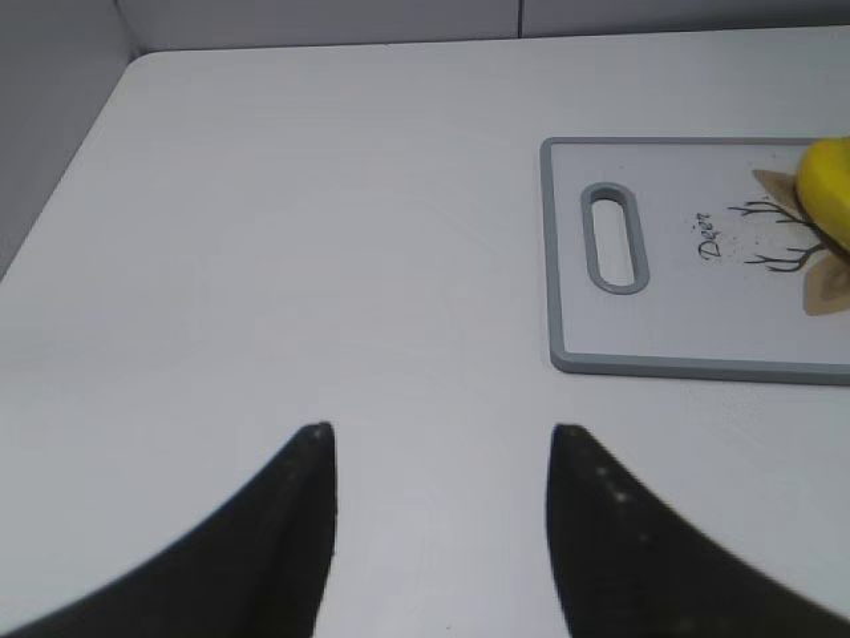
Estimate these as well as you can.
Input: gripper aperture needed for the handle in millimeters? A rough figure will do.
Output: 40mm
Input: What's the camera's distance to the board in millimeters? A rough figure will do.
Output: 417mm
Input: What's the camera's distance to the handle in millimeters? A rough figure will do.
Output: 491mm
